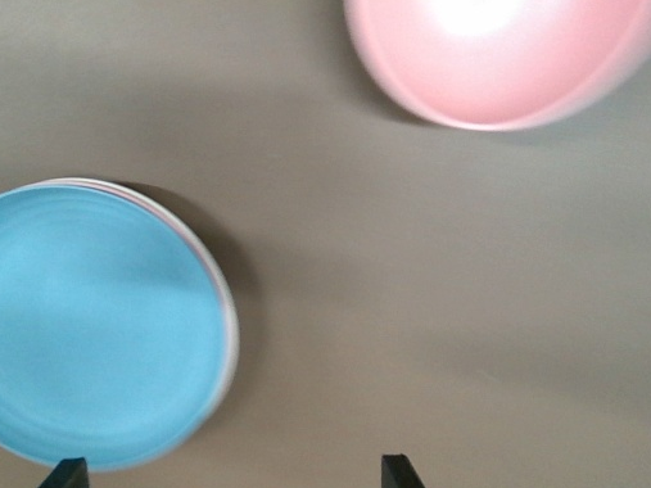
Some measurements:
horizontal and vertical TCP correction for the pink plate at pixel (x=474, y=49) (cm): right by 12 and up by 17
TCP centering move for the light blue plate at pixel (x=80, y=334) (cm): left by 12 and up by 0
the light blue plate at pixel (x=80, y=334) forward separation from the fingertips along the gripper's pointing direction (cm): 19
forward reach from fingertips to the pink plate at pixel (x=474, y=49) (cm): 12
